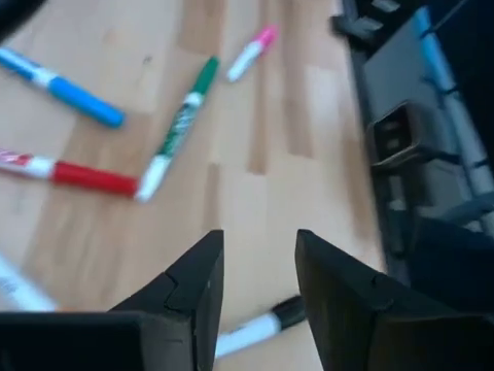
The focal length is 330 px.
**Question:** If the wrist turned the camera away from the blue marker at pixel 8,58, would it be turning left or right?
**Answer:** right

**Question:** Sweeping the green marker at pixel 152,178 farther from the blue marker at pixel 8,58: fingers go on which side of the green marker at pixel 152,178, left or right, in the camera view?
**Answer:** left

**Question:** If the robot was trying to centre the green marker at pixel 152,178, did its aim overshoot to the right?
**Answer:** yes

